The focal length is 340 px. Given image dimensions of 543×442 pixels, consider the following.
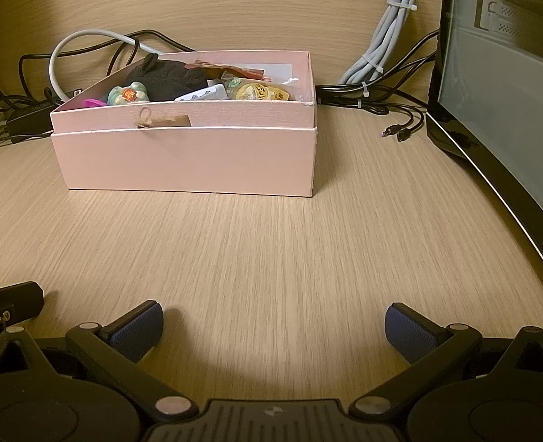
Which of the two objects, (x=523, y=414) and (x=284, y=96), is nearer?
(x=523, y=414)

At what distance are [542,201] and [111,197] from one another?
11.37 inches

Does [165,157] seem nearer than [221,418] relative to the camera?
No

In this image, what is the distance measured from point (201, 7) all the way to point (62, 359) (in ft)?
1.253

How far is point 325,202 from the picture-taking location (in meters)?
0.222

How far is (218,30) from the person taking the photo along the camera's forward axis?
1.129 feet

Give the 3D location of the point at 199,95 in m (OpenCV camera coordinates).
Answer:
(-0.059, -0.103, 0.260)

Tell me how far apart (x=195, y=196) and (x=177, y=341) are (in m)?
0.113

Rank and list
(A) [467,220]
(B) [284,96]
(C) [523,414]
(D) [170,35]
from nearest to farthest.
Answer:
(C) [523,414] < (A) [467,220] < (B) [284,96] < (D) [170,35]

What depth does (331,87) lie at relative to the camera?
0.366 meters

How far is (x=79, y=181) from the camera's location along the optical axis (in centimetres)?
23.1

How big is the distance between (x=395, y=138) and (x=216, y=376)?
27.2 cm

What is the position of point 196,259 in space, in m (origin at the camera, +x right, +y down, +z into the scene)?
(-0.041, 0.021, 0.181)

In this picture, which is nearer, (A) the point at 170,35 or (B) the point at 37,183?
(B) the point at 37,183

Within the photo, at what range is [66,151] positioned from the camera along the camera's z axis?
0.214 m

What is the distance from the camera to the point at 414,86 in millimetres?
355

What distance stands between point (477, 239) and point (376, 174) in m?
0.093

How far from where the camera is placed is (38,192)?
23.7 centimetres

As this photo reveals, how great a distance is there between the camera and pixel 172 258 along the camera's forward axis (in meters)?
0.181

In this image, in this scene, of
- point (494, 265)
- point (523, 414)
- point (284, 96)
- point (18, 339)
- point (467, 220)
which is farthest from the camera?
point (284, 96)

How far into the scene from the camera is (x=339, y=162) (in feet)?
0.869

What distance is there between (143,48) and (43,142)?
16.2 cm

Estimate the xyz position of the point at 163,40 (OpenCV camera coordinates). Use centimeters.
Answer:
(-13.0, -21.7, 34.9)
